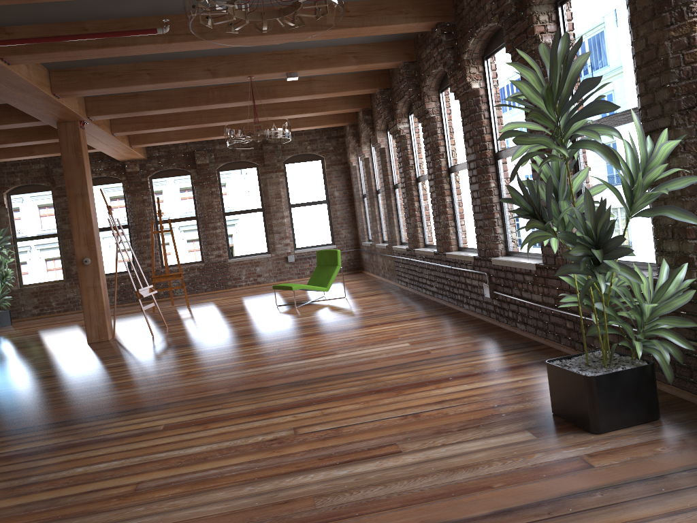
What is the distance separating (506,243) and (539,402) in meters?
2.55

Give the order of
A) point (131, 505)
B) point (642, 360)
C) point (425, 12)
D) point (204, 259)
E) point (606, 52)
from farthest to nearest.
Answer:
point (204, 259) → point (425, 12) → point (606, 52) → point (642, 360) → point (131, 505)

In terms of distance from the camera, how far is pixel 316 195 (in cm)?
1390

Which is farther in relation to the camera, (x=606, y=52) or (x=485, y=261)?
(x=485, y=261)

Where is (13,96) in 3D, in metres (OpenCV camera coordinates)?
(-3.71, -1.52, 6.67)

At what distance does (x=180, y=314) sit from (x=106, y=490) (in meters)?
7.32

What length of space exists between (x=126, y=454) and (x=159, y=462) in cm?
35

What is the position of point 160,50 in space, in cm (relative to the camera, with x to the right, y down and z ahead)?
(-183, -178, 587)

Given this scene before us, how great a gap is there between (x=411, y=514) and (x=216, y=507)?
95cm

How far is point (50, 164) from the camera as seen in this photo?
12.8m

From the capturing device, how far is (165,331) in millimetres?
8622

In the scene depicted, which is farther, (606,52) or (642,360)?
(606,52)

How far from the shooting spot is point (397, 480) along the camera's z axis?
2.89 meters

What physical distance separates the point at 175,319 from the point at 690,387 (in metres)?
7.89

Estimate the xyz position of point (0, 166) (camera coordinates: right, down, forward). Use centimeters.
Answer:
(-730, -141, 1264)

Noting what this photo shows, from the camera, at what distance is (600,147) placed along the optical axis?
300 centimetres

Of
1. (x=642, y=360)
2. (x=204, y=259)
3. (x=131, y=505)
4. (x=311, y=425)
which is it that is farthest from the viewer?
(x=204, y=259)

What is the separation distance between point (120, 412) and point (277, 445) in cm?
179

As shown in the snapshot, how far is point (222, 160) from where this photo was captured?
13.3 m

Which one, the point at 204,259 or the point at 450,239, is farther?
the point at 204,259

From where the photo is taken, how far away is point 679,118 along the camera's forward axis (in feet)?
10.7

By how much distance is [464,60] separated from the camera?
19.7 ft

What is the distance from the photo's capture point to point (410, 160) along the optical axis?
8.96m
